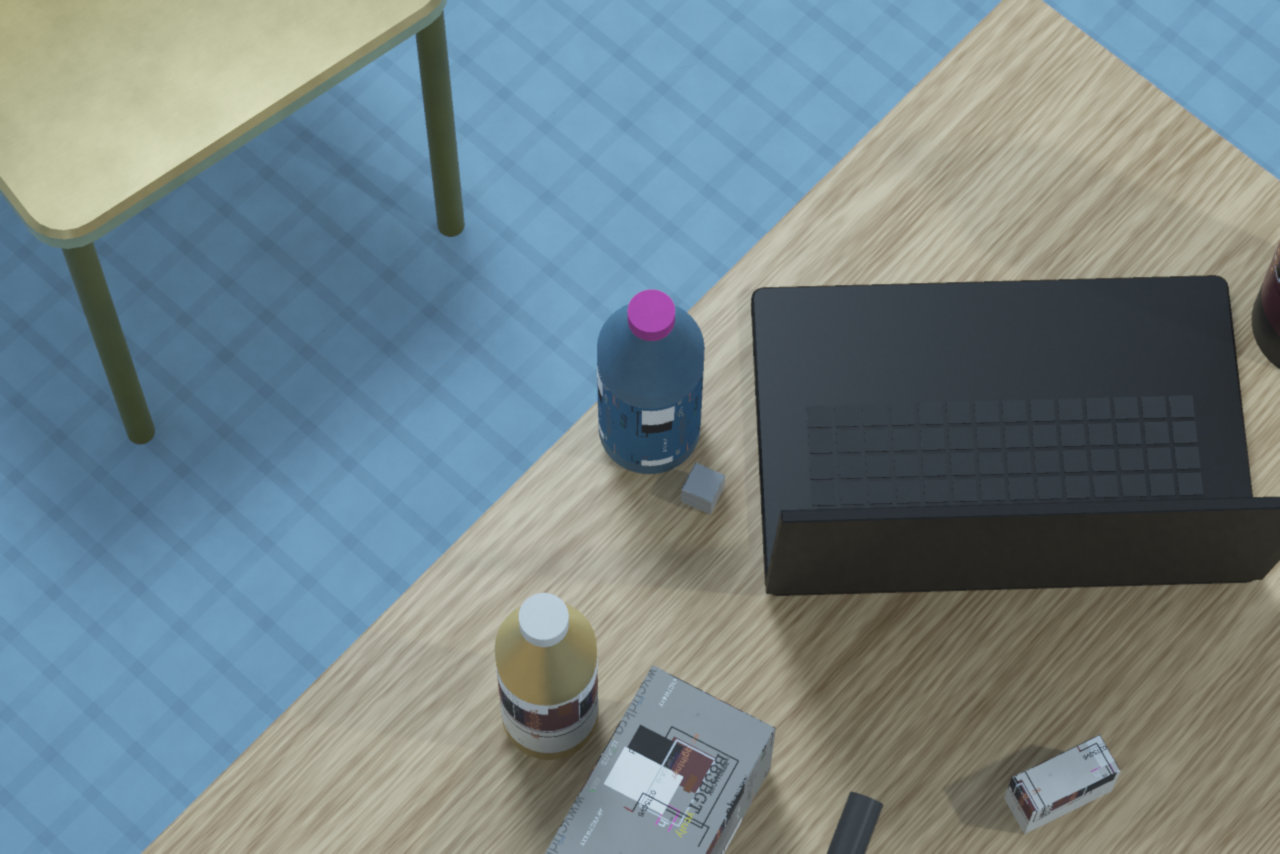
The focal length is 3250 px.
* **distance between the box seen at column 1062, row 784 and the spot at column 887, row 300:** 0.37 meters.
* **the box seen at column 1062, row 784 depth estimate:** 2.07 meters.
* **the block seen at column 703, row 488 camera range:** 2.17 meters.
* **the spot at column 554, row 744 / the block seen at column 703, row 488 distance:** 0.21 meters.
* **viewer distance to the bottle seen at column 547, row 677:** 1.99 meters.
* **the laptop seen at column 1004, row 435 z-depth:** 2.20 meters.
* **the spot at column 1103, row 552 z distance from camera:** 2.07 meters.
* **the spot at column 554, row 744 vs the spot at column 107, row 250 nearer:** The spot at column 554, row 744.
